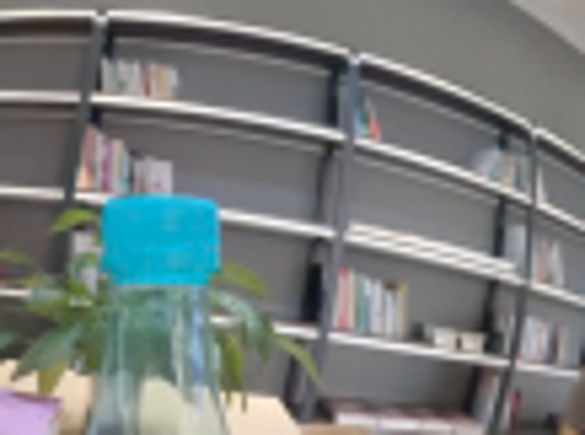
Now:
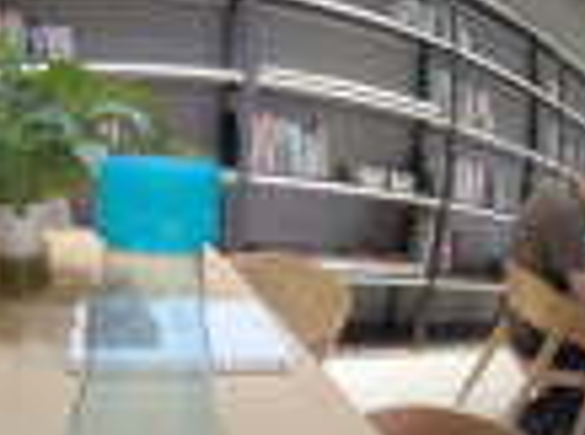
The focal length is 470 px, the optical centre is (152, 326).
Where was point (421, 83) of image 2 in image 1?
[498, 238]
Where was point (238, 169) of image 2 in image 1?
[319, 326]
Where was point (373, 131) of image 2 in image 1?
[449, 290]
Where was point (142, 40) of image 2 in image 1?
[238, 184]
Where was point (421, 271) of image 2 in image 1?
[481, 431]
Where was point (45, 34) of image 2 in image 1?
[147, 167]
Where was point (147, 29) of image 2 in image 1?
[244, 174]
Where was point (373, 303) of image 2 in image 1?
out of view
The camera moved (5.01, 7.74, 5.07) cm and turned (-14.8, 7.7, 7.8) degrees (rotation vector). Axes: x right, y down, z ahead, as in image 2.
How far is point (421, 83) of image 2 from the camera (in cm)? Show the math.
Same point in image 1: (498, 238)
Lens distortion: too large to triangulate
Depth by eye ≈ 195.2 cm
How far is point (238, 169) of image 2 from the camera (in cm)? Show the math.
Same point in image 1: (319, 326)
Lens distortion: too large to triangulate
Depth by eye ≈ 179.7 cm
